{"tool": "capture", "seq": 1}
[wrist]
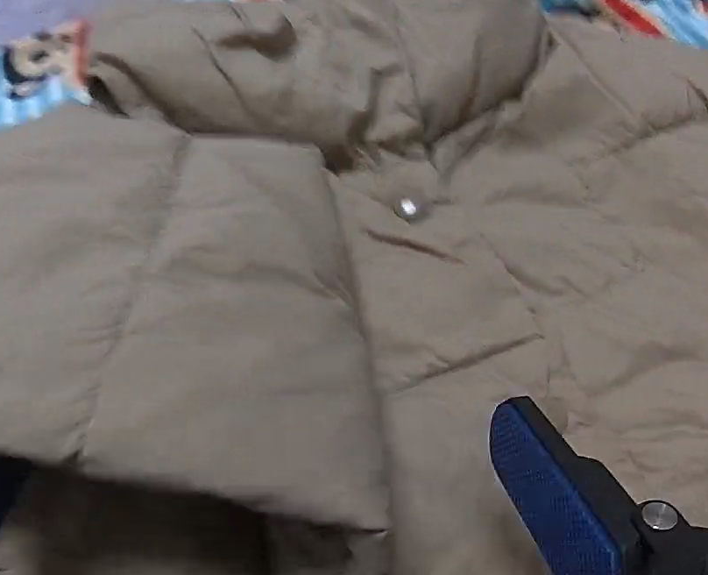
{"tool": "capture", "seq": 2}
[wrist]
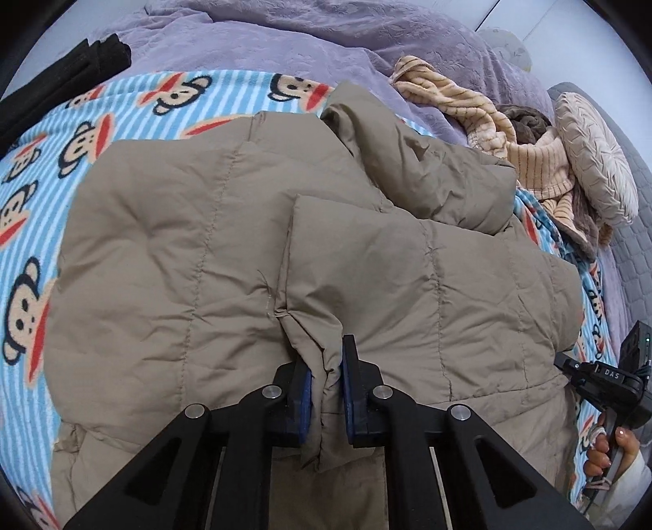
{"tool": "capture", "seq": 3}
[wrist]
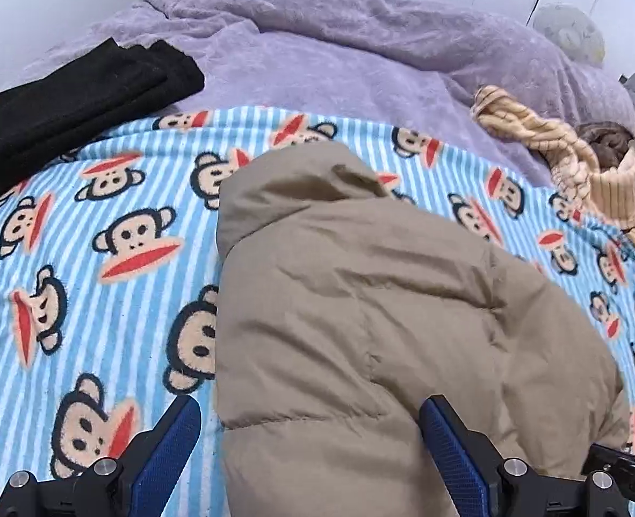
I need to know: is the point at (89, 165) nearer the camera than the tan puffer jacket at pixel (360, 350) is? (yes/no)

no

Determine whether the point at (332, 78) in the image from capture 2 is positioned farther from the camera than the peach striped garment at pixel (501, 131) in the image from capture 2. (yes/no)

no

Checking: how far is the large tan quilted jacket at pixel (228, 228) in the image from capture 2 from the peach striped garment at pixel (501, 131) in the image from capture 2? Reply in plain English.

Just about 540mm.

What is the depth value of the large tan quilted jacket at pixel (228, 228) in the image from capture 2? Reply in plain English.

I'd say 112mm.

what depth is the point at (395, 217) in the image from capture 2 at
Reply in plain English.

150mm or so.

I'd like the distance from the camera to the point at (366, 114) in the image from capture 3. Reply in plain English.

The depth is 445mm.

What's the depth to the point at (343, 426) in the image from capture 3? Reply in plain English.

About 111mm from the camera.

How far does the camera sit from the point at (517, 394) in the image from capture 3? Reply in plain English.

119mm from the camera.

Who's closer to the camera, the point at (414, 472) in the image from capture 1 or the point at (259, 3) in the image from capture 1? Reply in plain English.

Pretty sure it's the point at (414, 472) in the image from capture 1.

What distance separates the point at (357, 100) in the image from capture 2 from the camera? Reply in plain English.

The point at (357, 100) in the image from capture 2 sits about 177mm away.

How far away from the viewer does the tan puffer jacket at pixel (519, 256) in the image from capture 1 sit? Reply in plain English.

I'd say 203mm.

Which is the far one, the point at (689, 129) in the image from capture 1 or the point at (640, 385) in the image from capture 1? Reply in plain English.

The point at (689, 129) in the image from capture 1.

